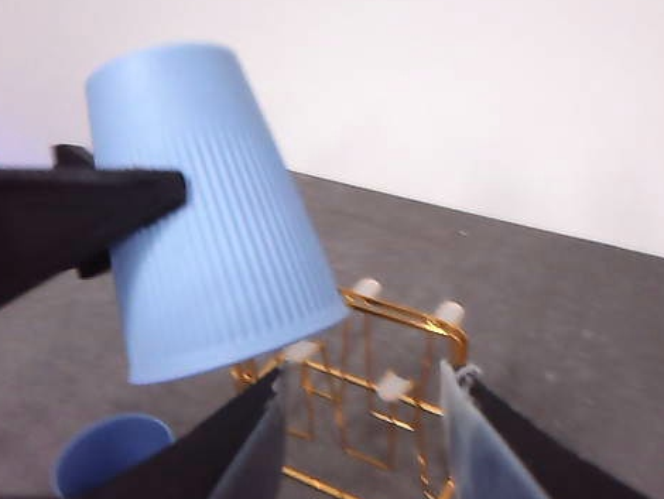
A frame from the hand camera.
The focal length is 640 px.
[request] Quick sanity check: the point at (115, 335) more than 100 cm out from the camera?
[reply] No.
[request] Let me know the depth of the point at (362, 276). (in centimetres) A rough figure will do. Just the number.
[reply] 79
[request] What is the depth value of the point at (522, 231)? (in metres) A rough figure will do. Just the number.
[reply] 0.86
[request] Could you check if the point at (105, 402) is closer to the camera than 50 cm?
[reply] No.
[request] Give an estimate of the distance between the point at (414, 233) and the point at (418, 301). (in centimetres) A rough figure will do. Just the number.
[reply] 15
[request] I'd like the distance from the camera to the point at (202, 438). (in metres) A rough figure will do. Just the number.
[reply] 0.10
